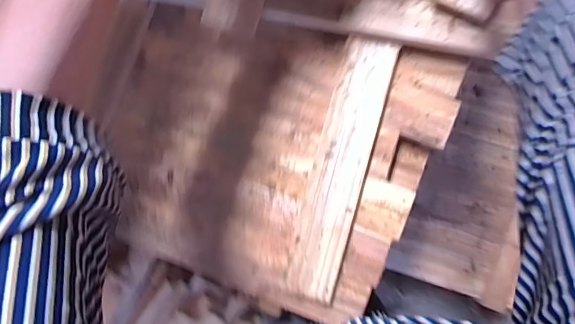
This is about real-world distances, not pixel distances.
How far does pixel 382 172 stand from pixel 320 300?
16.8 centimetres

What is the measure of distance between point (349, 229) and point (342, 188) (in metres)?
0.049

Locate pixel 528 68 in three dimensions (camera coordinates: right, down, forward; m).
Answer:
(0.184, -0.071, 0.321)

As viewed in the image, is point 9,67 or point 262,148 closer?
point 9,67

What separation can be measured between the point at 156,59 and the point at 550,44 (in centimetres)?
43.2

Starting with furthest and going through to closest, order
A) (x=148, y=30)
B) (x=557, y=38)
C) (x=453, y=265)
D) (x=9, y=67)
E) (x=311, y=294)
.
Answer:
(x=453, y=265) > (x=148, y=30) > (x=311, y=294) > (x=557, y=38) > (x=9, y=67)

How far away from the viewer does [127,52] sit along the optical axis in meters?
0.538

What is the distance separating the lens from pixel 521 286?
0.294m

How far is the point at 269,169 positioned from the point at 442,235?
0.748 meters

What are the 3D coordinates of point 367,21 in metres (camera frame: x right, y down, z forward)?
(0.092, -0.162, 0.484)

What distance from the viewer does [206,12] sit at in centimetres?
48.0

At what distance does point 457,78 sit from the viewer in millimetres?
511

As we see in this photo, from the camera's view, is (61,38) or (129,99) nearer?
(61,38)

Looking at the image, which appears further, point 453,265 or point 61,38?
point 453,265

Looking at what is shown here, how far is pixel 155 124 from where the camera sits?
0.537 meters

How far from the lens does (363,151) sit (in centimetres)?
49.8

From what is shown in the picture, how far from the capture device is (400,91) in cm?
51.7

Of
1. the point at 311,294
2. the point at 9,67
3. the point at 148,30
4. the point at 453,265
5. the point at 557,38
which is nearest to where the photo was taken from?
the point at 9,67

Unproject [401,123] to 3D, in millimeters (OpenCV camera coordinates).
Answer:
(139, -47, 512)

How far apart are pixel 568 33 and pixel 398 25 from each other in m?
0.217

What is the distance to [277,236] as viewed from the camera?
51.3 cm

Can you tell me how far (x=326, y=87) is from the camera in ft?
1.702

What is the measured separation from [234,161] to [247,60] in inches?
5.03
